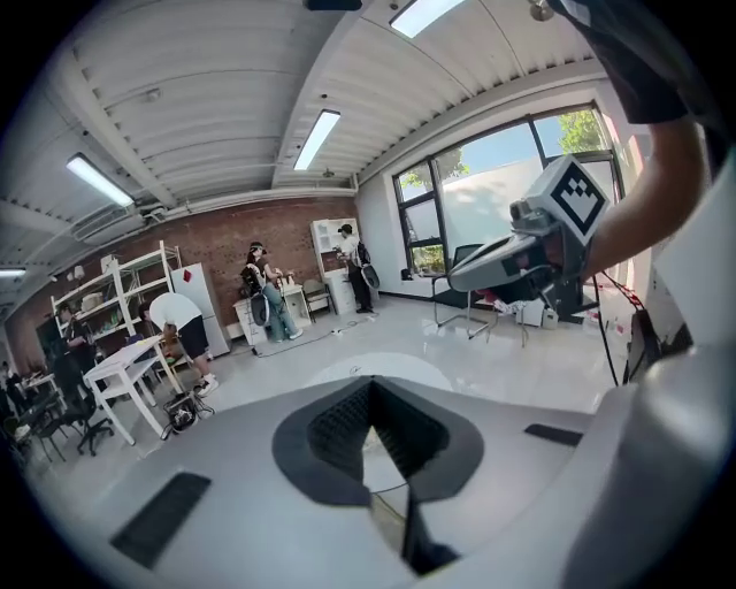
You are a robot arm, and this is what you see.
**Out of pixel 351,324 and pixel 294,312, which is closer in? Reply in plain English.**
Pixel 351,324, it seems.

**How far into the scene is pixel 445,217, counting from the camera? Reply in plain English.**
It's about 8.6 ft away.

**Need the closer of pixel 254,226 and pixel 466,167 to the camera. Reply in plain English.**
Pixel 466,167.

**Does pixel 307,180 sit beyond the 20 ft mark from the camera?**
no

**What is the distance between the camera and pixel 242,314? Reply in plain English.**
Maybe 7.8 ft.

